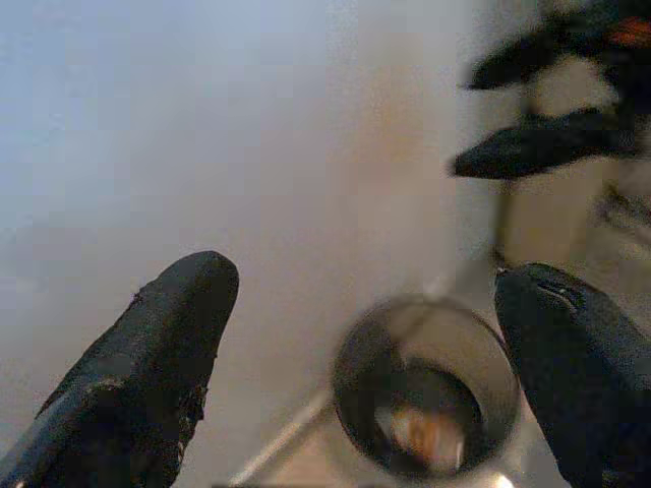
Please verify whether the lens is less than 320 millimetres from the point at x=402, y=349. No.
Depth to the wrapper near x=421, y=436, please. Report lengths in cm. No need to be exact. 70 centimetres.
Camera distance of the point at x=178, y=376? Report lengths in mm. 70 millimetres.
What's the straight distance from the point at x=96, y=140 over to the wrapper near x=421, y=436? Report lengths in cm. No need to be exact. 67 centimetres.
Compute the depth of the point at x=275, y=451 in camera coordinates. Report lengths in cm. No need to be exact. 70 centimetres.
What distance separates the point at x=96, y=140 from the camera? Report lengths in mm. 235 millimetres.
